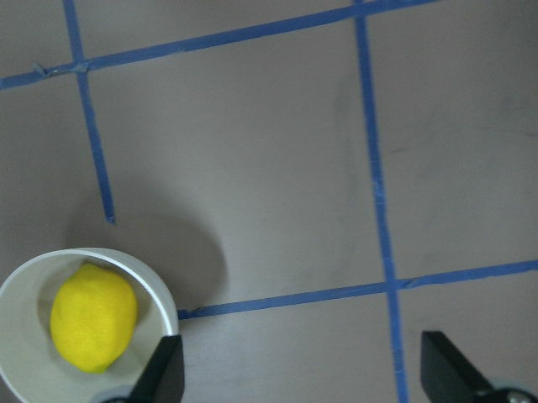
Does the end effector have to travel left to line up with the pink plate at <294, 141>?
I can't find the pink plate in this picture.
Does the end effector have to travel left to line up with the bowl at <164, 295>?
yes
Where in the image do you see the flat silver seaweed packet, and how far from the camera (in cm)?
I don't see any flat silver seaweed packet in this image.
